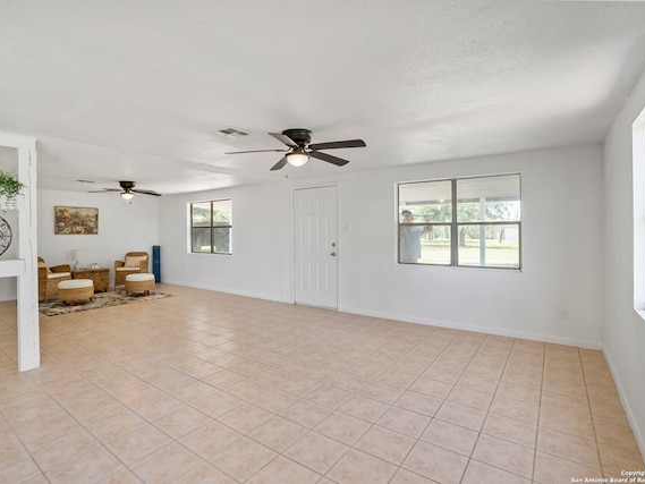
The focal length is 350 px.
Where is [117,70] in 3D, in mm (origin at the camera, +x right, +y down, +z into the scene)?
(-1241, -1033, 2053)

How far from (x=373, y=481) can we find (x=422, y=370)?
171 cm

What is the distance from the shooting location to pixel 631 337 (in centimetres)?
259

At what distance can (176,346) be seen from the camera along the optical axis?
4.09m

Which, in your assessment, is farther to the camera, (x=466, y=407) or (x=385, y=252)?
(x=385, y=252)

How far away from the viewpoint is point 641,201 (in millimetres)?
2487

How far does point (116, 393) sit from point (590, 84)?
168 inches

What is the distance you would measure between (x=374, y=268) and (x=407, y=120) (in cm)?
285

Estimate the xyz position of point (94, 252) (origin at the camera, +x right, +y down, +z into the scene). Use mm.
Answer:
(-5490, 246, 8155)

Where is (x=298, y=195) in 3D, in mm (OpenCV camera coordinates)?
(-453, -860, 6458)

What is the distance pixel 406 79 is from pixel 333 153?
2174 mm

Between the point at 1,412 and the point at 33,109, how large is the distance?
7.71 feet

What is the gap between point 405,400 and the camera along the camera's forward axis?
9.38 feet

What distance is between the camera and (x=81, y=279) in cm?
708

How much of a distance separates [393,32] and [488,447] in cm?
250

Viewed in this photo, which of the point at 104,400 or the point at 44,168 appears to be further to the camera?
the point at 44,168

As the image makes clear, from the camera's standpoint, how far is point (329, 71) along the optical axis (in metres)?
2.17

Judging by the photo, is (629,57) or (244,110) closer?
(629,57)

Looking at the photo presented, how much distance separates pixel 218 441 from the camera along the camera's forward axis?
2.25 m

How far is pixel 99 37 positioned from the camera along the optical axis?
170 centimetres

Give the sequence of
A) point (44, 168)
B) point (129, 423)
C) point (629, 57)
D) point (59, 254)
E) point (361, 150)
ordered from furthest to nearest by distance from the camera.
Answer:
point (59, 254)
point (44, 168)
point (361, 150)
point (129, 423)
point (629, 57)

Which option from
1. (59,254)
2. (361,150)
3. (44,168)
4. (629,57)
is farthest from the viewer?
(59,254)

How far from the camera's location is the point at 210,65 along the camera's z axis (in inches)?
79.6
